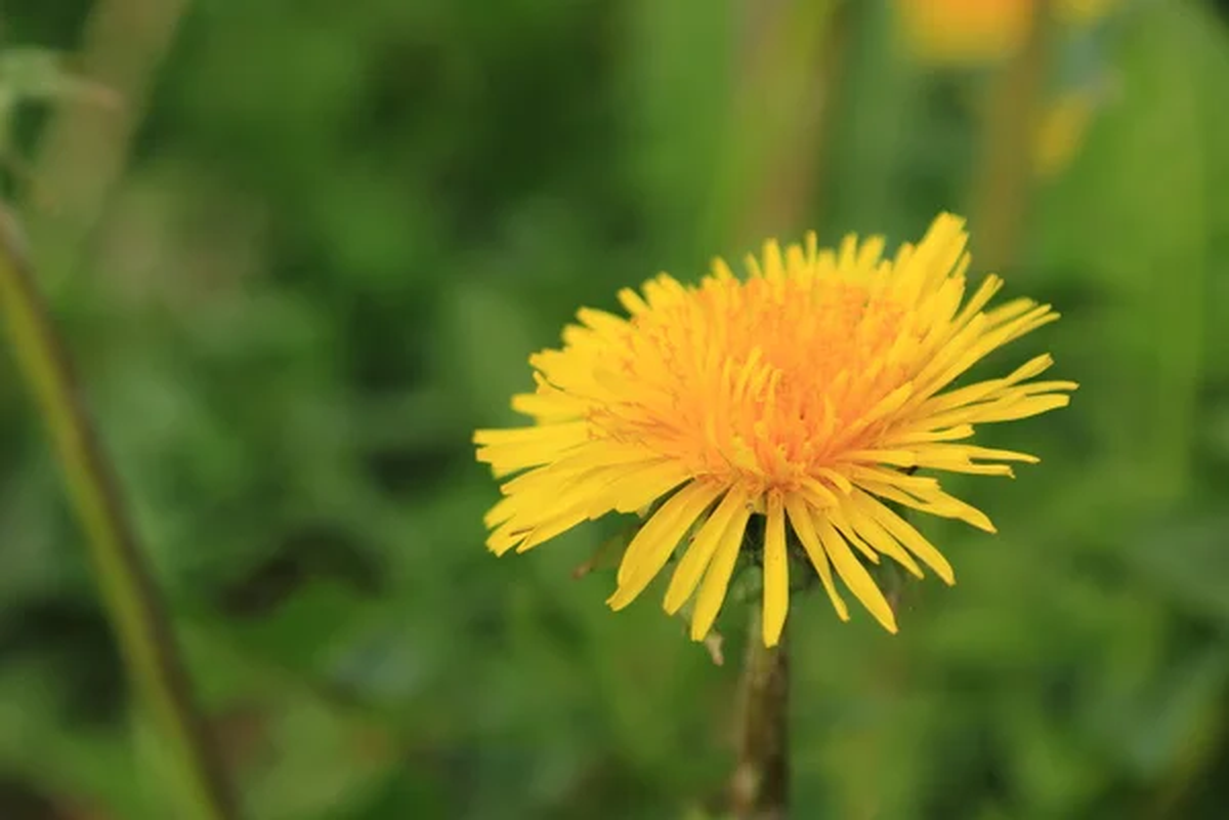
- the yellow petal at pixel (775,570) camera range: 16 cm
